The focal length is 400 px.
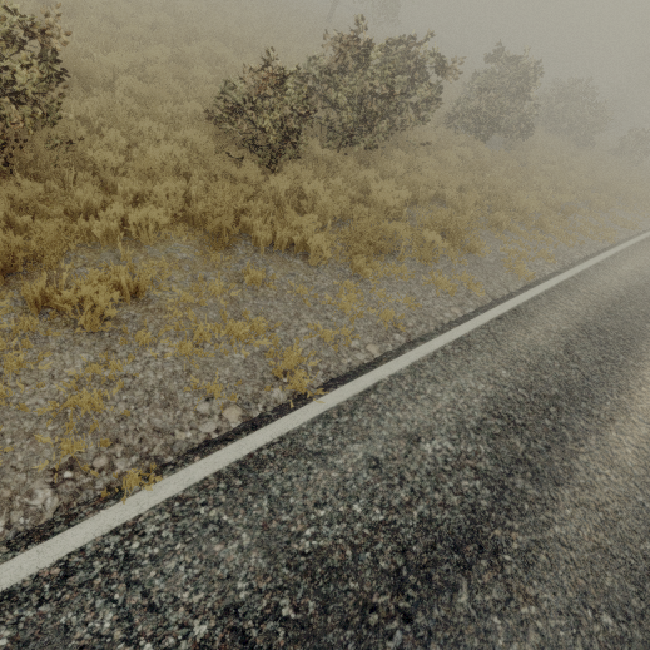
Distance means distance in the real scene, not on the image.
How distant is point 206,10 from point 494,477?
22268mm

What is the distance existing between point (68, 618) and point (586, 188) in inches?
924

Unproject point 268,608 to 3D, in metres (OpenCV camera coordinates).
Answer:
(-0.42, 2.07, 2.94)

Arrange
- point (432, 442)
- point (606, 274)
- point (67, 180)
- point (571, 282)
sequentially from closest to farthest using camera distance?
point (432, 442) → point (67, 180) → point (571, 282) → point (606, 274)

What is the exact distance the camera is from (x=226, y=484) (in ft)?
11.5

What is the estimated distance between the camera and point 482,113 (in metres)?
17.2

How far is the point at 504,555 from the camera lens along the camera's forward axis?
3935mm

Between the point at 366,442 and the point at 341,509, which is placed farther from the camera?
the point at 366,442

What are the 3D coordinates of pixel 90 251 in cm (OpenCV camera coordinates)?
(-315, -99, 518)

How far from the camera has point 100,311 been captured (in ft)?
13.7

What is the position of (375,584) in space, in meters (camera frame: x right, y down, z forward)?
(0.40, 2.12, 3.33)

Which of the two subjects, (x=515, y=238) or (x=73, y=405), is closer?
(x=73, y=405)

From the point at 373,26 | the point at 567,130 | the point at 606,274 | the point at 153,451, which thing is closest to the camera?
the point at 153,451

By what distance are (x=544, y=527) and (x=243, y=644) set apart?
3.24 m

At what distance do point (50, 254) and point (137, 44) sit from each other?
33.5 feet

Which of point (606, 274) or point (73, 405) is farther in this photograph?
point (606, 274)

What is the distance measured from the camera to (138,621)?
2621mm

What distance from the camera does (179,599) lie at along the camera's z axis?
9.15ft

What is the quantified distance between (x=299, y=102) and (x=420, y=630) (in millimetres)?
8363

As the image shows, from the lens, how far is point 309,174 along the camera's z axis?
330 inches

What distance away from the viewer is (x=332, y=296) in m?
6.34

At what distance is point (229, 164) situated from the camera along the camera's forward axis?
7.69m

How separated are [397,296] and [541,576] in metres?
4.29
